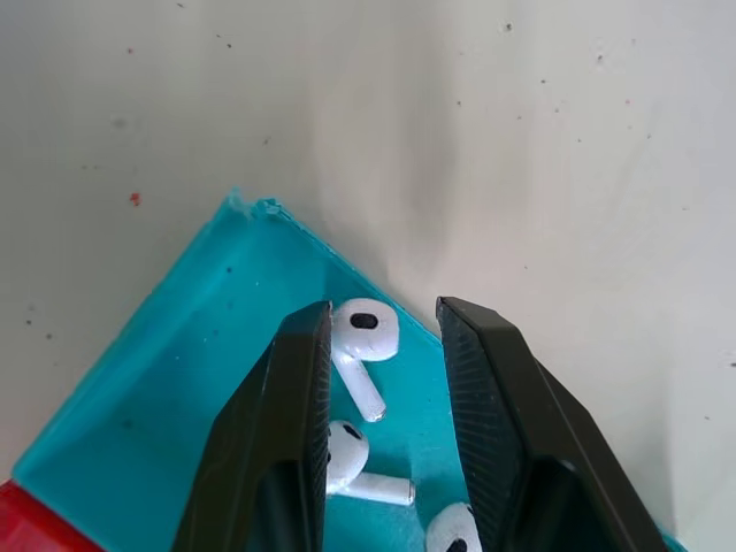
Question: Is the spot at pixel (181, 54) nearer to the point the photo was taken from than the spot at pixel (650, 345)? Answer yes or no.
Answer: Yes

Question: Is the spot at pixel (105, 122) nearer to the point the photo was taken from than the spot at pixel (636, 497)? Answer yes or no.
Answer: No

Question: Does the spot at pixel (396, 132) fall at a range of less than 10 in from the camera? Answer yes or no.
Answer: Yes

Question: Estimate the distance between the camera and the spot at pixel (639, 182). A rough figure will do. Use a full sentence.
Answer: The camera depth at the spot at pixel (639, 182) is 5 in.

